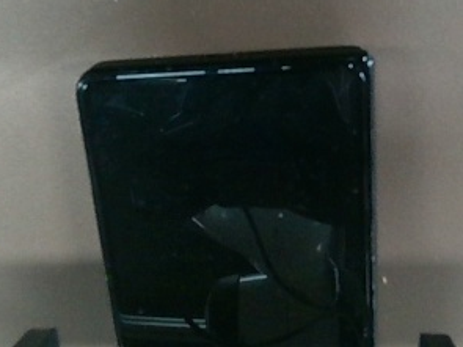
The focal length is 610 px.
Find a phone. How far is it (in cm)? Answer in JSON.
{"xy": [229, 162], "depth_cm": 14.5}
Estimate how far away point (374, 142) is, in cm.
14.7
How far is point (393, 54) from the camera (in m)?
0.152
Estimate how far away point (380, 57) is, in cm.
15.2
